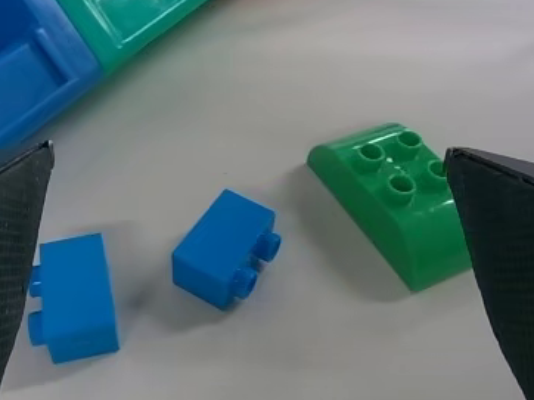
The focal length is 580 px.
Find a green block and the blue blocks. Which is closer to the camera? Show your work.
Green block: at (397, 200), depth ≈ 18.6 cm
Blue blocks: at (73, 295), depth ≈ 16.3 cm
Comparison: 16.3 < 18.6
Answer: blue blocks
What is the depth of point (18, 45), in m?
0.20
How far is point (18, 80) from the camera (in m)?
0.20
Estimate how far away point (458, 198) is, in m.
0.10
